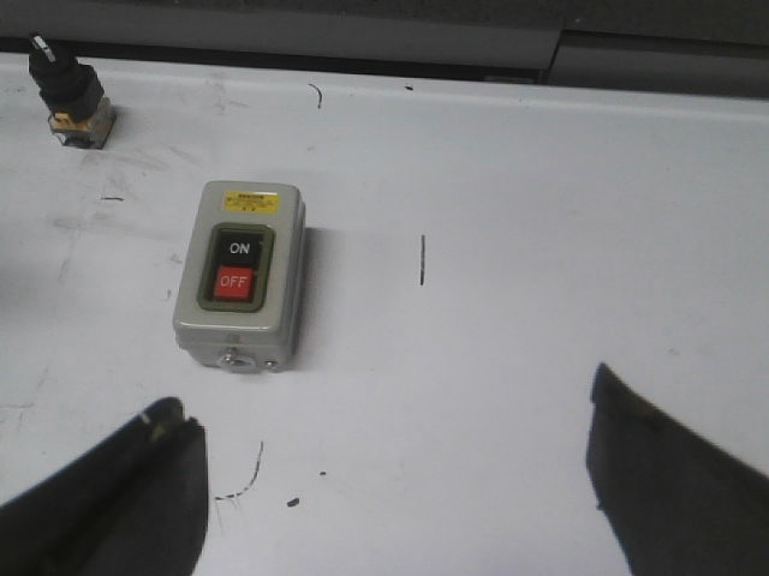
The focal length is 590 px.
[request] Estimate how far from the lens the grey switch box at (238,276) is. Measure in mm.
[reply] 306 millimetres
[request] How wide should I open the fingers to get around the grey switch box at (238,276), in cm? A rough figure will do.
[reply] 6 centimetres
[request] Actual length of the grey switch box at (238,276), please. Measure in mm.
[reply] 106 millimetres
